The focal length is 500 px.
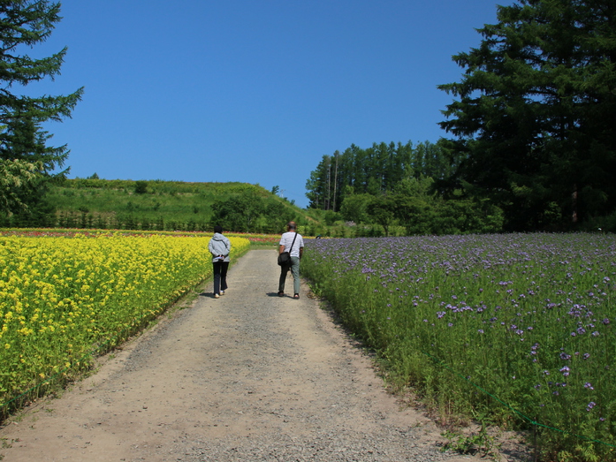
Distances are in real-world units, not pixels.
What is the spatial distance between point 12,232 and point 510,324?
156 feet

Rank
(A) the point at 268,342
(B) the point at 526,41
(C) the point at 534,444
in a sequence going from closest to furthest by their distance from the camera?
(C) the point at 534,444
(A) the point at 268,342
(B) the point at 526,41

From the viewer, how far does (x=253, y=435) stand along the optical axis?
14.1 ft

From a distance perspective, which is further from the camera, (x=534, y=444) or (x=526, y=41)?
(x=526, y=41)

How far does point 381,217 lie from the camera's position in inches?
2228

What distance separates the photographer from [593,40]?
85.6ft

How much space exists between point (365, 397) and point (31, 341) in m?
3.51

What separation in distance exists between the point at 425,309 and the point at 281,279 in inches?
265

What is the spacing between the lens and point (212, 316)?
9861mm

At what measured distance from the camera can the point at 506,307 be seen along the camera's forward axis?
596cm

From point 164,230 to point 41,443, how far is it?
190ft

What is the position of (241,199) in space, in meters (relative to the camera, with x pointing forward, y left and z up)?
(63.71, 8.50, 4.05)

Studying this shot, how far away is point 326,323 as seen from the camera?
9.45m

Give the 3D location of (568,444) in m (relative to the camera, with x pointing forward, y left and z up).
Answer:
(3.58, -1.83, -1.50)

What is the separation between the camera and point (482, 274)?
8.28 m

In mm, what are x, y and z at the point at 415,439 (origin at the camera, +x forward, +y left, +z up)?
(4229, -899, -1747)

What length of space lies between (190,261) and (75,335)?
845 centimetres

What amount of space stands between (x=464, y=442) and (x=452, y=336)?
151cm

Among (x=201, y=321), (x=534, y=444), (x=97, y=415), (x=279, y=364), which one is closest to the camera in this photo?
(x=534, y=444)

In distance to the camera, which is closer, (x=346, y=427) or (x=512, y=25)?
(x=346, y=427)

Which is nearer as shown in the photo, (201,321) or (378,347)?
(378,347)

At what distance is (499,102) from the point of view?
109 ft

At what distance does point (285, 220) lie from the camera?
65812mm
